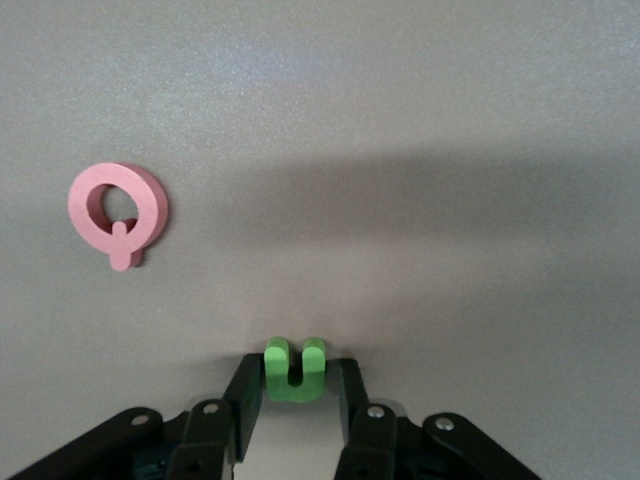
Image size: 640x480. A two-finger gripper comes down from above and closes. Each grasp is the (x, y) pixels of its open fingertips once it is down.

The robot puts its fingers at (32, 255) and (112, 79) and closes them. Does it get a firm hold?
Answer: No

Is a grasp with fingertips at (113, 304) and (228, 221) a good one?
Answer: No

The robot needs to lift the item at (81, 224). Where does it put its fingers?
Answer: [[92, 131], [154, 289]]

